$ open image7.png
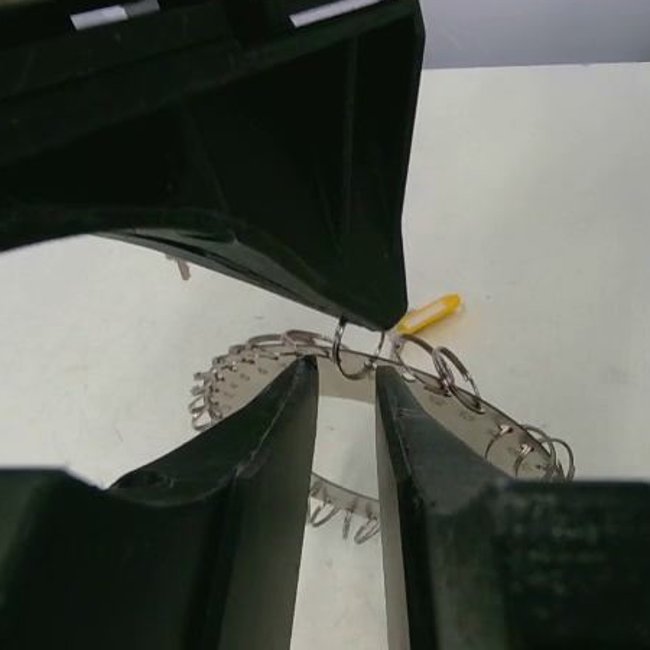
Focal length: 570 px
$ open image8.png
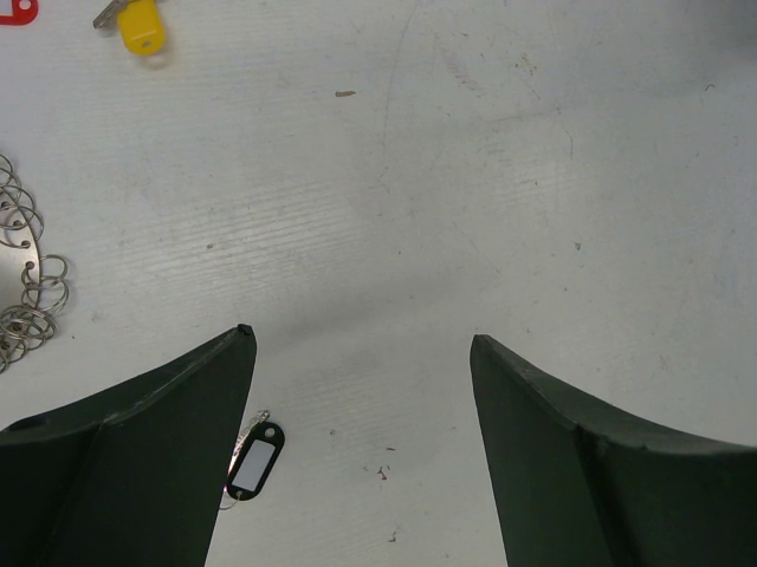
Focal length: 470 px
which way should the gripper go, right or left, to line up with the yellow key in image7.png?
right
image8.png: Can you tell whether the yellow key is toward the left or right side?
left
